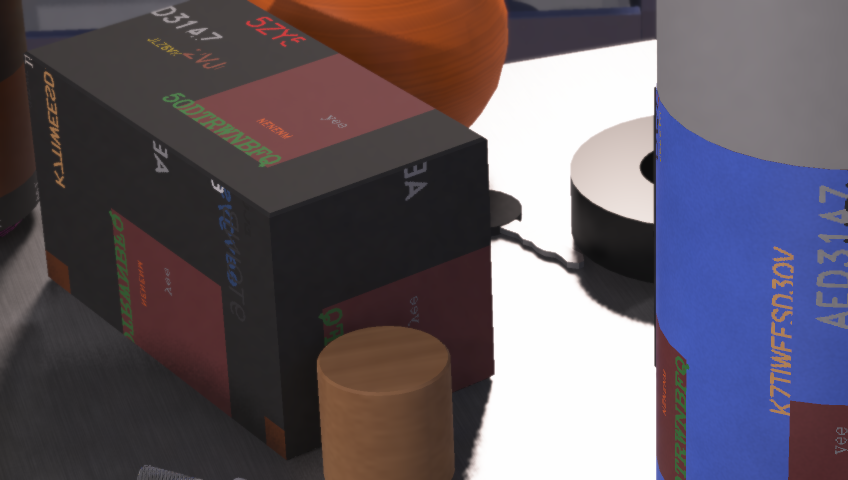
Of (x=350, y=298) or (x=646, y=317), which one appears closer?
(x=350, y=298)

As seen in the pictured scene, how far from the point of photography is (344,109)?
0.770 meters

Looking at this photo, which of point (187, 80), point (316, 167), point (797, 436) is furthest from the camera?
point (187, 80)

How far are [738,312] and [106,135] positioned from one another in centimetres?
25.0

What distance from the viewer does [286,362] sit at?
0.742 meters

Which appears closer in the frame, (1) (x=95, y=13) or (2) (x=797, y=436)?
(2) (x=797, y=436)

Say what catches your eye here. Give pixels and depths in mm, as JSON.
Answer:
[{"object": "box", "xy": [256, 205], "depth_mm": 726}]

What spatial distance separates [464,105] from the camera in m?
0.871

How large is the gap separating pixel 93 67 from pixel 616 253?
0.507ft

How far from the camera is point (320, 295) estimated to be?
74.0cm

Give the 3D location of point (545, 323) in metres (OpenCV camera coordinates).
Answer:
(0.033, 0.023, 0.811)

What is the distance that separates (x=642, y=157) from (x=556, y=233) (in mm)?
33

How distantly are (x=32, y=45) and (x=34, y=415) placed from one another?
131.1 centimetres

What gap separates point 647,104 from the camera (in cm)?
92.8

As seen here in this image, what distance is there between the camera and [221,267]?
0.751m

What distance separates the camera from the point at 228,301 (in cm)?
75.3

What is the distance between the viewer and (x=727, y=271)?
1.907 ft

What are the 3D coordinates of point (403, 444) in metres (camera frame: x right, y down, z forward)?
(-0.005, 0.050, 0.726)
